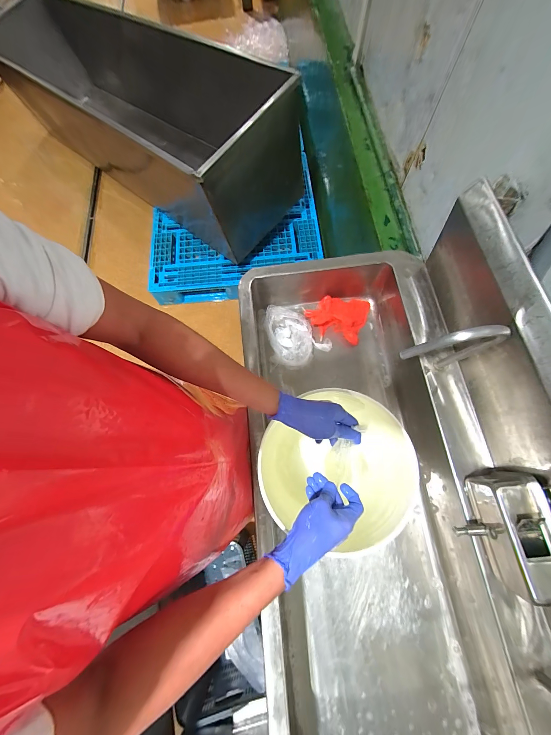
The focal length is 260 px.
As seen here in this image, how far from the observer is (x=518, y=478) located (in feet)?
1.628

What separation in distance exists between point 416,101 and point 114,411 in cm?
128.5

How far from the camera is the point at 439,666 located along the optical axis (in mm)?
634

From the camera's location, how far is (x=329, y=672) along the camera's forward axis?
2.076 ft

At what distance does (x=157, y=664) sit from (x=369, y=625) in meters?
0.624

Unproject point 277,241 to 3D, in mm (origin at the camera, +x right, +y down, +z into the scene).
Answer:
(10, -839, 1792)

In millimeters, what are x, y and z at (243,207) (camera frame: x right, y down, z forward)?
(-151, -743, 1245)

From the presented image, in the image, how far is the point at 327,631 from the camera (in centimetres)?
65.9

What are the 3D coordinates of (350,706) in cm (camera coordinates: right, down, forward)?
(17.9, 81.6, 61.6)

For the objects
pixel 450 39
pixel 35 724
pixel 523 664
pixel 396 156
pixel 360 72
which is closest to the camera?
pixel 35 724

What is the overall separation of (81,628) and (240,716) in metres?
1.274

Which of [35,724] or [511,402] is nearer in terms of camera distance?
[35,724]

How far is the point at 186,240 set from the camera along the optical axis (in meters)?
1.810

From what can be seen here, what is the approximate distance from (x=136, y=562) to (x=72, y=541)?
0.077 metres

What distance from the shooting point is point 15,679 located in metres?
0.148

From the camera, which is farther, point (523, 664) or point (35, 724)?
point (523, 664)

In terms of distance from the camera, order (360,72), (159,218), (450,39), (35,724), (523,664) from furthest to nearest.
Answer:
(159,218) → (360,72) → (450,39) → (523,664) → (35,724)

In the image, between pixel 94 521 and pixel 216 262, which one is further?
pixel 216 262

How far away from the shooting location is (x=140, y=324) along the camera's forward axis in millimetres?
364

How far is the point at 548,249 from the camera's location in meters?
0.524

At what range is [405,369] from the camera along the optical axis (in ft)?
2.866

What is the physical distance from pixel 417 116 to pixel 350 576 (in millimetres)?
1453

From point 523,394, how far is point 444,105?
34.87 inches
